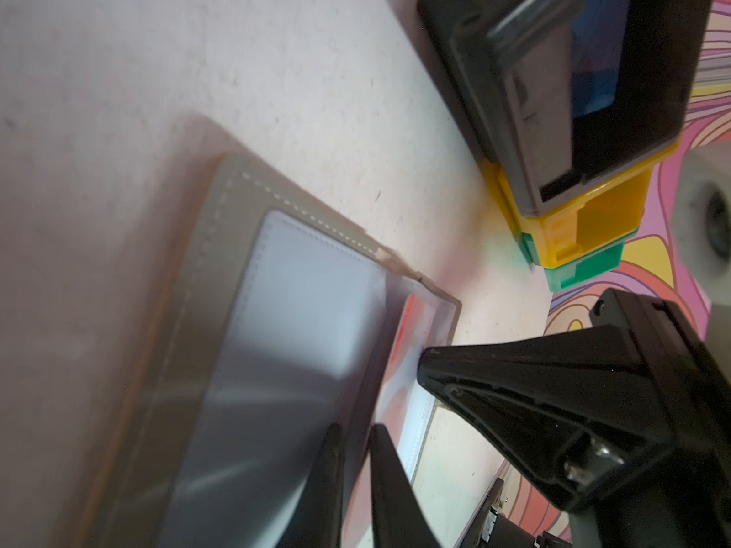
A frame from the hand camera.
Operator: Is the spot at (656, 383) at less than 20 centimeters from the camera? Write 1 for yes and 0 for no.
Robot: 1
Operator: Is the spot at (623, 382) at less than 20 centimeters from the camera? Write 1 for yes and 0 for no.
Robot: 1
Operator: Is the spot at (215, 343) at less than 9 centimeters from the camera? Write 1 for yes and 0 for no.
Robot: 1
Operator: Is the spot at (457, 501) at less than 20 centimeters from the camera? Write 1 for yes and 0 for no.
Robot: 0
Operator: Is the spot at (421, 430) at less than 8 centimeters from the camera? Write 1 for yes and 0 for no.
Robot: 0
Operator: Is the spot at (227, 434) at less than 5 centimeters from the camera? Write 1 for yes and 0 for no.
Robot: 0
